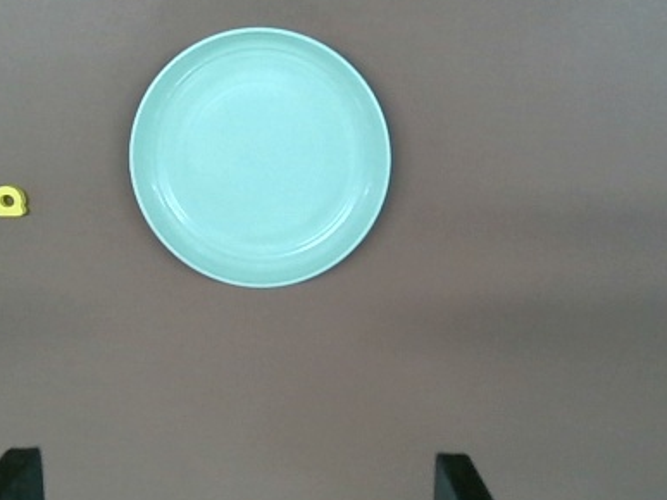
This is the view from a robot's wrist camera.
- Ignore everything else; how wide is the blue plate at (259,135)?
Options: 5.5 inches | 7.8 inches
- 7.8 inches
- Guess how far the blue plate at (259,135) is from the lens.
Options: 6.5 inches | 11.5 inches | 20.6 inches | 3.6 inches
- 20.6 inches
